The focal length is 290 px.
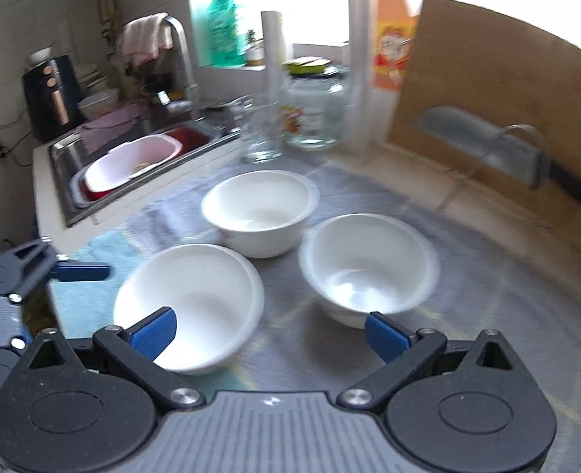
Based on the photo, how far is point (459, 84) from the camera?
305mm

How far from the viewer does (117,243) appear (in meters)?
0.329

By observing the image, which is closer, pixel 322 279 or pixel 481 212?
pixel 322 279

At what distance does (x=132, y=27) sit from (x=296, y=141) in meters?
0.517

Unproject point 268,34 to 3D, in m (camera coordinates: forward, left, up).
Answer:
(0.450, 0.035, 0.379)

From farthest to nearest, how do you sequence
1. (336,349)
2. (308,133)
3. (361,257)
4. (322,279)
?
(308,133) → (361,257) → (322,279) → (336,349)

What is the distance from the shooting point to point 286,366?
0.711 feet

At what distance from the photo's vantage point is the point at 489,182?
31.3 centimetres

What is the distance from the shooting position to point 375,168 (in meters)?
0.453

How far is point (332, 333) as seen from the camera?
9.39 inches

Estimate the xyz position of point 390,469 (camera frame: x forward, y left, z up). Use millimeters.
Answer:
(34, -17, -38)

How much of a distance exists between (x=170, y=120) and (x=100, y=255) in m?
0.487

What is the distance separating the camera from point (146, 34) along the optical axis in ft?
1.659

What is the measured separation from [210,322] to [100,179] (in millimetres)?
498

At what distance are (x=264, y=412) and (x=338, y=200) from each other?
0.349 m

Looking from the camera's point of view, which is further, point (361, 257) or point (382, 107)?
point (382, 107)

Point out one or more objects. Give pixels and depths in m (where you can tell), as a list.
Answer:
- knife (490,151): 0.297 m
- board (498,73)

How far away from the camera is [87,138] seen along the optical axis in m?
0.801
